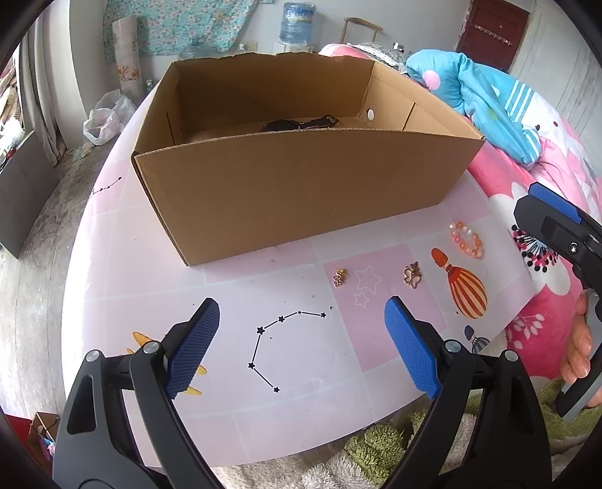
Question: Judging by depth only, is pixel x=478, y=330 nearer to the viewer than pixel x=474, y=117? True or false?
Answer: True.

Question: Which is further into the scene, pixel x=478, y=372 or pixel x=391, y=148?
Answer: Pixel x=391, y=148, I'd say.

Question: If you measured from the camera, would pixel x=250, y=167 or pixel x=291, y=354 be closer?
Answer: Closer: pixel x=250, y=167

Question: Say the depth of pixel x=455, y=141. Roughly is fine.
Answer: That's 154 mm.

